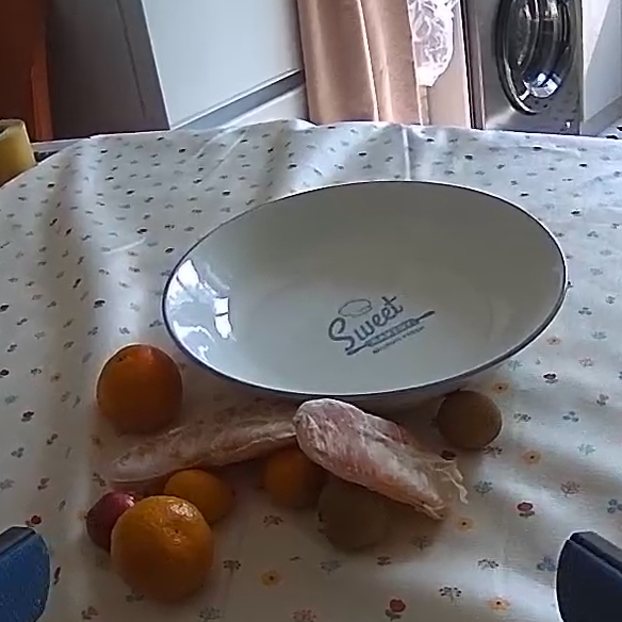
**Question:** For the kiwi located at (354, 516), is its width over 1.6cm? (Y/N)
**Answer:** Y

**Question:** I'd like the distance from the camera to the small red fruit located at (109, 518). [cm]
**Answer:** It's roughly 31.5cm from the lens.

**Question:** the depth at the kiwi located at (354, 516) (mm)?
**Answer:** The kiwi located at (354, 516) sits about 304mm away.

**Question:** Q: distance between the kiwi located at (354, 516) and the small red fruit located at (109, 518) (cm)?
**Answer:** That's roughly 10.0cm.

